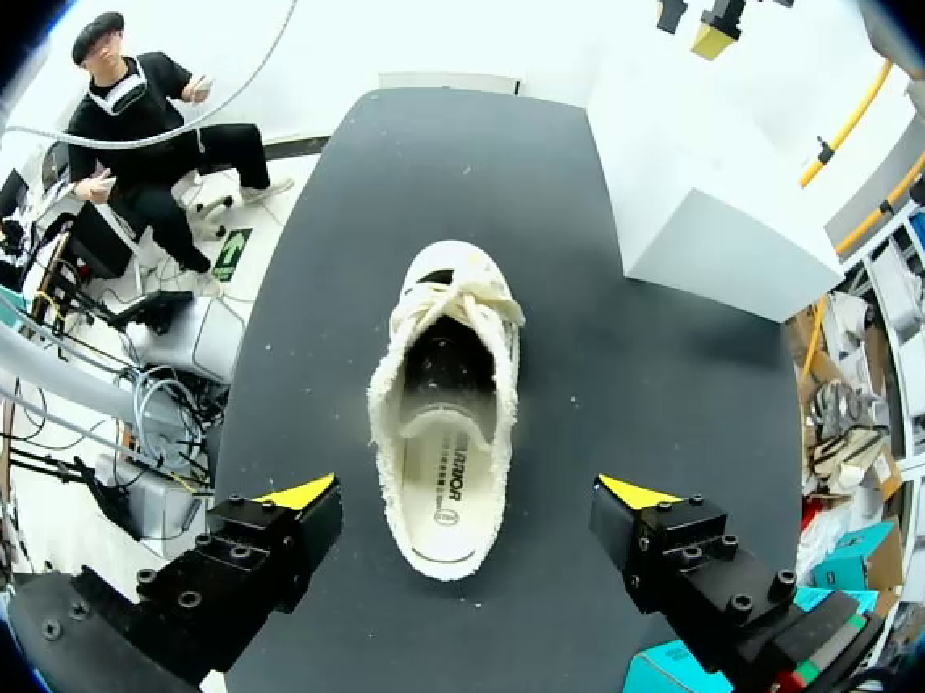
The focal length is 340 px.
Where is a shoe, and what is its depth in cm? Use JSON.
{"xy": [441, 391], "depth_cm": 19.7}
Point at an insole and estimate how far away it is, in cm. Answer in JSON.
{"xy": [447, 493], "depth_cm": 22.9}
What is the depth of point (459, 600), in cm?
22.5
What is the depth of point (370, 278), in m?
0.311
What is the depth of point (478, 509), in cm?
22.5
